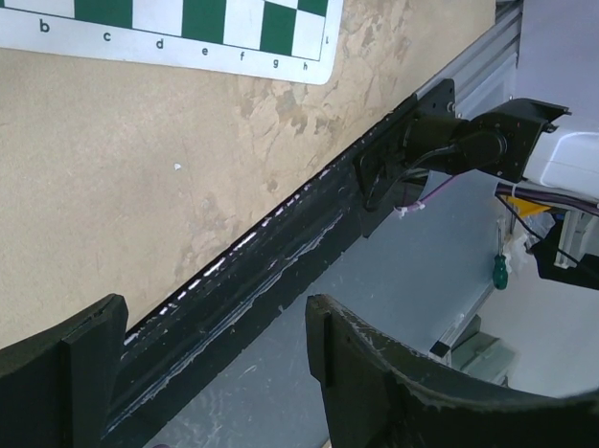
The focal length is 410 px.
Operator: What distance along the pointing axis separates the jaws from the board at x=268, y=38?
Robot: About 266 mm
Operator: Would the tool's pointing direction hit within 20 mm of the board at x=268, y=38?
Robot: No
